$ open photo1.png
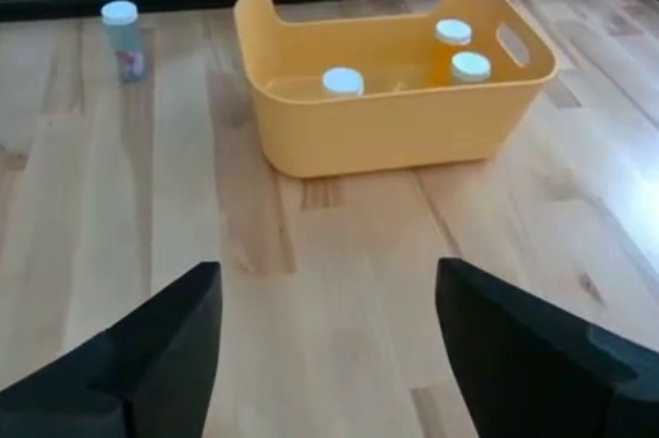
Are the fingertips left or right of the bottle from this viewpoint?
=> Left.
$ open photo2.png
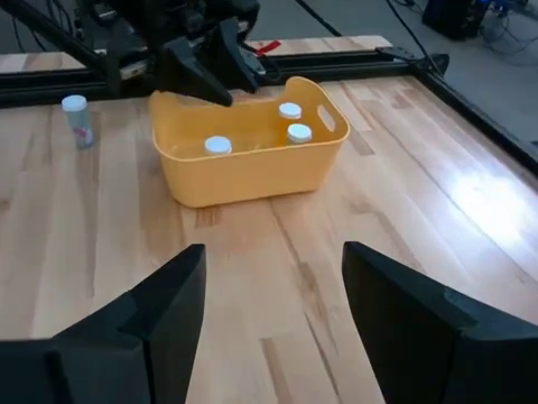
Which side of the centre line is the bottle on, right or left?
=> Left.
